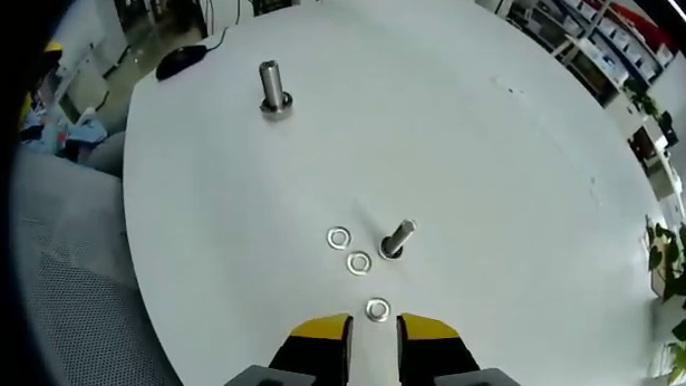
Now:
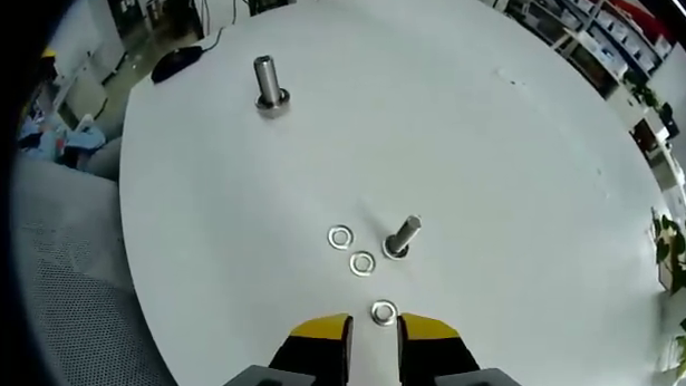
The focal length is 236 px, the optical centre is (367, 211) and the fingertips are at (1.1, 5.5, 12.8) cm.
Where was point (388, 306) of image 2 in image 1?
[382, 304]
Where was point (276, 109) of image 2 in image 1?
[279, 113]
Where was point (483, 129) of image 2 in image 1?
[480, 137]
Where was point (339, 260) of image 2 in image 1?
[337, 260]
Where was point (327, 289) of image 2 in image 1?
[325, 288]
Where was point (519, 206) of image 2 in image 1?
[512, 212]
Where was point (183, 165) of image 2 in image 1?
[187, 164]
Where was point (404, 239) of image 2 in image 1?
[399, 240]
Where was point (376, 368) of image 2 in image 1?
[369, 366]
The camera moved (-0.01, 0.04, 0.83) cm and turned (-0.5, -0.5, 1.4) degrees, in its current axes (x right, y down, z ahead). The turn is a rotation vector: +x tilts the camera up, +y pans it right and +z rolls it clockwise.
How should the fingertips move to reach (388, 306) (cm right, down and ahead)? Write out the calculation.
Match in image 1: (382, 304)
Lens distortion: small
Corrected for the turn = (382, 304) rotated by (0.5, 0.5, -1.4) degrees = (386, 301)
Shift in y = 301 − 306 = -5 px, too small to triangulate
Depth ≈ 16.2 cm
Right of the camera ≈ 1.5 cm
Down from the camera ≈ 7.0 cm
From the fingertips = (right, down, depth) − fingertips = (1.5, 7.0, 16.2) − (1.1, 5.5, 12.8) = (0.4, 1.5, 3.4) cm
Would the fingertips close on that exact spot? no
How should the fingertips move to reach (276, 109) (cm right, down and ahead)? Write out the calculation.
Match in image 1: (279, 113)
Lens distortion: too large to triangulate
Depth ≈ 21.0 cm
Right of the camera ≈ -9.2 cm
Down from the camera ≈ -10.2 cm
From the fingertips = (right, down, depth) − fingertips = (-9.2, -10.2, 21.0) − (1.1, 5.5, 12.8) = (-10.3, -15.7, 8.2) cm
Would the fingertips close on that exact spot? no
